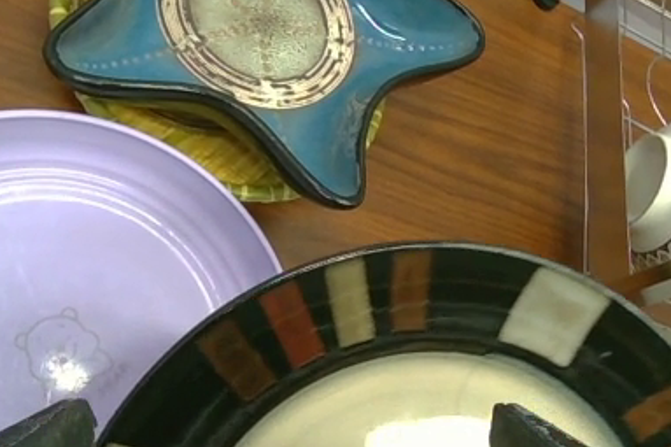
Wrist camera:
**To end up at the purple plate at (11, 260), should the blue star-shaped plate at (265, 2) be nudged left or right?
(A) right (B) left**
(B)

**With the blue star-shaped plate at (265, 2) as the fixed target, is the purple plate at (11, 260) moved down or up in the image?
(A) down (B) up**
(B)

